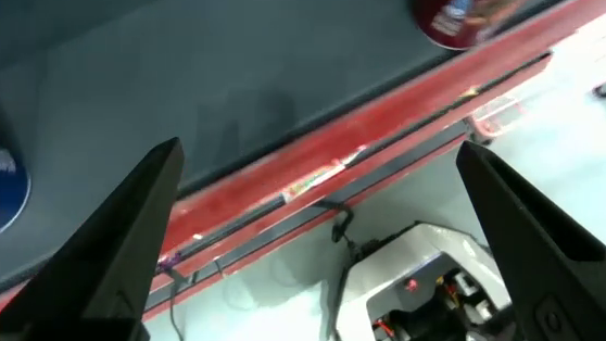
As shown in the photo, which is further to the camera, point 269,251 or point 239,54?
point 269,251

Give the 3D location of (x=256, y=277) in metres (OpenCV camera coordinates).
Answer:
(-0.144, 0.333, 1.109)

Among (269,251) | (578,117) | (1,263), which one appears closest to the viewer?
(1,263)

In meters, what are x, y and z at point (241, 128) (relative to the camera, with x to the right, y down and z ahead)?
(-0.042, -0.028, 0.242)

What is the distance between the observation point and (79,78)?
24.7 cm

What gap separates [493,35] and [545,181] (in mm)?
1249

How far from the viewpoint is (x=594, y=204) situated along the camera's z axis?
4.216ft

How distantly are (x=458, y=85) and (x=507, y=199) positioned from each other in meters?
0.208

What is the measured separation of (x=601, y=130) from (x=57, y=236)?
5.471ft

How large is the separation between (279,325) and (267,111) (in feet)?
3.316

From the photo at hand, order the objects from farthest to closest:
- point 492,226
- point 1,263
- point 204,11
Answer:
point 204,11 → point 1,263 → point 492,226

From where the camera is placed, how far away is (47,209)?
224mm

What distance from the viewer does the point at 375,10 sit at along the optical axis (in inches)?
10.52

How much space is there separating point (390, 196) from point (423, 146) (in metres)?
0.205

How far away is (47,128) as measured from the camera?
0.778ft

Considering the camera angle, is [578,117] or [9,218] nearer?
[9,218]

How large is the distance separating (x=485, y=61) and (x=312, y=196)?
0.446m

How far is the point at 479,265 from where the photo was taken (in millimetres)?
955

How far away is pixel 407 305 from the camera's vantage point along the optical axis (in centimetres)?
94.4

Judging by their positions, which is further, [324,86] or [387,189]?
[387,189]

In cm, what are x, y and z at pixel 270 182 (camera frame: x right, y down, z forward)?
(-2.3, 0.9, 25.2)

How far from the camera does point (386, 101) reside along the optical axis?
253 mm

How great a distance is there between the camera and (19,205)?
219 millimetres
